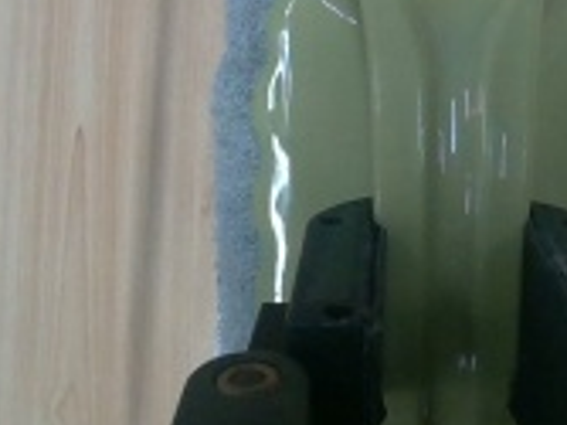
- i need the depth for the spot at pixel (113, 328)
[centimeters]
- The camera is separated from the spot at pixel (113, 328) by 27.0 centimeters.
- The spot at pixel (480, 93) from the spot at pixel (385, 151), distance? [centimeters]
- As the crow flies, the spot at pixel (480, 93) to the spot at pixel (385, 151) is 1.5 centimeters.
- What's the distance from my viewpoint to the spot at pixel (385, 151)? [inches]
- In this image, the depth of the spot at pixel (385, 151) is roughly 3.9 inches.
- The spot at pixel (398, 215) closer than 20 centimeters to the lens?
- Yes.
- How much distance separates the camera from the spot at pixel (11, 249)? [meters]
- The spot at pixel (11, 249) sits 0.298 meters from the camera.
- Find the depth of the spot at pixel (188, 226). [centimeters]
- The camera sees the spot at pixel (188, 226) at a depth of 25.2 centimeters.
